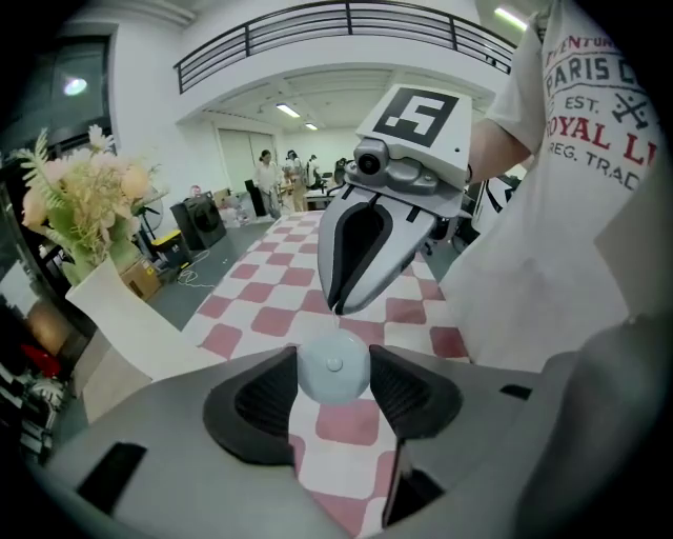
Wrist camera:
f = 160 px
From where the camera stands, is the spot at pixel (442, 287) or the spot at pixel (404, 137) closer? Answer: Checking the spot at pixel (442, 287) against the spot at pixel (404, 137), the one with less depth is the spot at pixel (404, 137).
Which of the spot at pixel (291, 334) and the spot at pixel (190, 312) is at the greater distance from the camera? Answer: Of the spot at pixel (291, 334) and the spot at pixel (190, 312), the one farther from the camera is the spot at pixel (190, 312).
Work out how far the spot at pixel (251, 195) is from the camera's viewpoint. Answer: The spot at pixel (251, 195) lies at roughly 3443 mm from the camera.
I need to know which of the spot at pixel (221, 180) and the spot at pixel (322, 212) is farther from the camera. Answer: Given the spot at pixel (221, 180) and the spot at pixel (322, 212), the farther one from the lens is the spot at pixel (221, 180).
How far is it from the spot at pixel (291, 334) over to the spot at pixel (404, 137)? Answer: As the crow flies, the spot at pixel (291, 334) to the spot at pixel (404, 137) is 312 mm.
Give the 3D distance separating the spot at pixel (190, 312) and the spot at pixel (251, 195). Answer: The estimated distance from the spot at pixel (251, 195) to the spot at pixel (190, 312) is 3233 mm.
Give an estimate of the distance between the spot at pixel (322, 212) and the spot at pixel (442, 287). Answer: The segment joining the spot at pixel (322, 212) and the spot at pixel (442, 287) has a length of 646 mm.
